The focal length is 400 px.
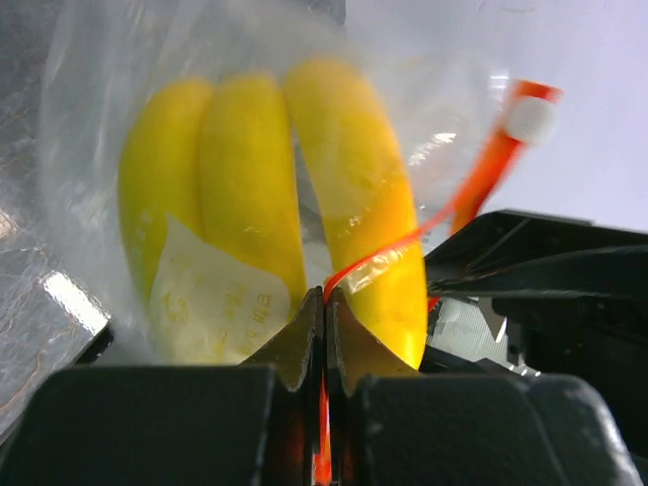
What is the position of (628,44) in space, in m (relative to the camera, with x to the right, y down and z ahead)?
(0.390, -0.262, 0.514)

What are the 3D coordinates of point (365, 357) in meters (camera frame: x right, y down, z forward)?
(0.008, 0.024, 0.085)

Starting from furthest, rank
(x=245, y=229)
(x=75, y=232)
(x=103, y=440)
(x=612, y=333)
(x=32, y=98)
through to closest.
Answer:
(x=75, y=232)
(x=32, y=98)
(x=612, y=333)
(x=245, y=229)
(x=103, y=440)

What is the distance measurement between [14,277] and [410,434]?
0.324 metres

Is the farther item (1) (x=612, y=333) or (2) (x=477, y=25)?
(2) (x=477, y=25)

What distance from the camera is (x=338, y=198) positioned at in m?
0.144

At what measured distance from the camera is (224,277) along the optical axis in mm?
148

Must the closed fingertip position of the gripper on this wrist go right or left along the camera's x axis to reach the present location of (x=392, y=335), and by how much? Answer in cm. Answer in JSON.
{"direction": "right", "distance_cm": 2.5}

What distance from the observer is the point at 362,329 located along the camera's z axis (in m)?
0.104

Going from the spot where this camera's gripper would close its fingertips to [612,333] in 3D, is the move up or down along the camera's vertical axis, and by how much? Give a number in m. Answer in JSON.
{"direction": "down", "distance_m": 0.022}

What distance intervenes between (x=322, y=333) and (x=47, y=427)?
7.5 centimetres

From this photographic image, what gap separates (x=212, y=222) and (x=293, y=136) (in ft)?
0.145

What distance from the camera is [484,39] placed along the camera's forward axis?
0.578 metres

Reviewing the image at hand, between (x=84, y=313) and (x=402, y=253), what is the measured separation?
29.7cm

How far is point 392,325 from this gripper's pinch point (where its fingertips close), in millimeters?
28

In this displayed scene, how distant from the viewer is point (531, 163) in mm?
664

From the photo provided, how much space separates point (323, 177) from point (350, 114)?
0.025 m

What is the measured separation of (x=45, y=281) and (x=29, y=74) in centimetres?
14.2

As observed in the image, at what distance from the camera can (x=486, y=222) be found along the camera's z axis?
20.4cm

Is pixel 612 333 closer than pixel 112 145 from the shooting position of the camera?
Yes

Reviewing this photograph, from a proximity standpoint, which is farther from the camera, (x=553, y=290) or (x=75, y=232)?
(x=75, y=232)

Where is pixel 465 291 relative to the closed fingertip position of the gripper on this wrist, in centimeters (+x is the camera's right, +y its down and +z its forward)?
(5.9, 0.1, 1.9)

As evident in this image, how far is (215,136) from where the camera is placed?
15.0 cm

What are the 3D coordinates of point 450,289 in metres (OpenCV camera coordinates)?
(0.051, 0.019, 0.169)

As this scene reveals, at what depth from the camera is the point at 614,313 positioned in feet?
0.581

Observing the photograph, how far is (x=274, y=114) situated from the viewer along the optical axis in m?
0.149

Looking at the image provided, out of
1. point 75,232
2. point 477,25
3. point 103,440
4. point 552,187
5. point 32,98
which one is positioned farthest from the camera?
point 552,187
